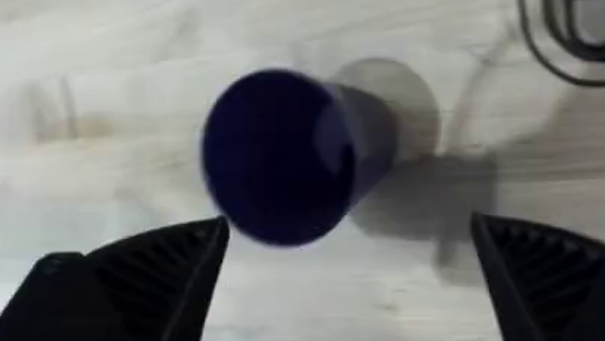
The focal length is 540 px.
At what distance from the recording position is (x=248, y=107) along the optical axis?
0.849 feet

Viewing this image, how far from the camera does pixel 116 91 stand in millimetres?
398

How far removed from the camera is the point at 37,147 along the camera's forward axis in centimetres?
43.7

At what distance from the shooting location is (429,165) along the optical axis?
309 mm

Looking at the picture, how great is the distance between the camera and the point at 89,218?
0.425 metres

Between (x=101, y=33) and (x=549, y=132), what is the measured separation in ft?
1.003

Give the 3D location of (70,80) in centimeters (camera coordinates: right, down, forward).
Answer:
(-17.0, -6.6, 41.4)

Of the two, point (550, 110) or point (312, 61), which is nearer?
point (550, 110)

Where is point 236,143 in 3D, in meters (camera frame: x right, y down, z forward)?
(-0.031, -0.013, 0.264)

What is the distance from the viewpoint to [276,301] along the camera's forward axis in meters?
0.366

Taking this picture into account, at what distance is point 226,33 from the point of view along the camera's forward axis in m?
0.354

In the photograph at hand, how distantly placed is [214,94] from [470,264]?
19.6 centimetres

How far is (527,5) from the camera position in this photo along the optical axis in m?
0.276

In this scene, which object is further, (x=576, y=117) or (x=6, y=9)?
(x=6, y=9)

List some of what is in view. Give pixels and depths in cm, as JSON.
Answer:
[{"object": "navy cup", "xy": [283, 154], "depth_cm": 31.0}]

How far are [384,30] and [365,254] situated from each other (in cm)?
13.5

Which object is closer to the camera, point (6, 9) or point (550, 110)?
point (550, 110)

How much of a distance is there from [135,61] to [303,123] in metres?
0.139
